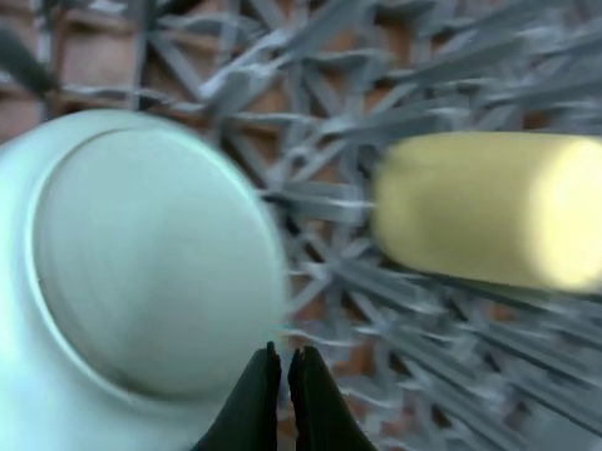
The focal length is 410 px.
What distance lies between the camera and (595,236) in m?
0.15

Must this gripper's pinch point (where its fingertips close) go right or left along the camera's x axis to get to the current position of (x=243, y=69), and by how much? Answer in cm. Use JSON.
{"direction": "left", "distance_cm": 2.4}

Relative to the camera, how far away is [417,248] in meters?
0.20

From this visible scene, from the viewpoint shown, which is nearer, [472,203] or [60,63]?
[472,203]

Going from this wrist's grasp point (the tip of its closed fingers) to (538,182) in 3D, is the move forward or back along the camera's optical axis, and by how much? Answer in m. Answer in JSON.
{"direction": "forward", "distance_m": 0.046}

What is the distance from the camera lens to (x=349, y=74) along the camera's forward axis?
219 mm

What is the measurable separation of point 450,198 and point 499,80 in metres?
0.13

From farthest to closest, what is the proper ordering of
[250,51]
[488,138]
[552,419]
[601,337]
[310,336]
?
[552,419] > [601,337] > [310,336] > [250,51] > [488,138]

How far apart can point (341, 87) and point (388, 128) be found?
48 millimetres

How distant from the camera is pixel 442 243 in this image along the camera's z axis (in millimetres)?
180

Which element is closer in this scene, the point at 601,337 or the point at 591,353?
the point at 601,337

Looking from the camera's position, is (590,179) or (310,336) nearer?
(590,179)

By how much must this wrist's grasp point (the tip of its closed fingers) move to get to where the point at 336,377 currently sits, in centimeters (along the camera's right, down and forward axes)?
(2.5, 5.6, 14.4)

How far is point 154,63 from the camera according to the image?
0.19 m

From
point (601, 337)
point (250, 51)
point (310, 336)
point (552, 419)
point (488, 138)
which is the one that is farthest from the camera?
point (552, 419)

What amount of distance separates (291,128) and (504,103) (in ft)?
0.47

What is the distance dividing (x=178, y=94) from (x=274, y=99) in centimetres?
4.8

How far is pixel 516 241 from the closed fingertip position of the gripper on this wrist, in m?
0.10

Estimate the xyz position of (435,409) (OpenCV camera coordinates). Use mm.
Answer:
(88, 120, 266)

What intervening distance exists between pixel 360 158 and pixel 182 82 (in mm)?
97

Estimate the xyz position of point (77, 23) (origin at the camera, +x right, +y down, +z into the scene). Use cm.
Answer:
(-10.0, -9.0, 17.7)

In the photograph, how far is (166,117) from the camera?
0.627 ft

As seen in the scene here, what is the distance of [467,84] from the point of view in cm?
23.0

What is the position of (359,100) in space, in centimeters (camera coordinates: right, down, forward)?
(3.2, -6.9, 22.5)

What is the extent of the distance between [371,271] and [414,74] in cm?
11.0

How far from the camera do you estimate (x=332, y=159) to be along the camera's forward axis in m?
0.22

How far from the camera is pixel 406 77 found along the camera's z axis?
0.745 feet
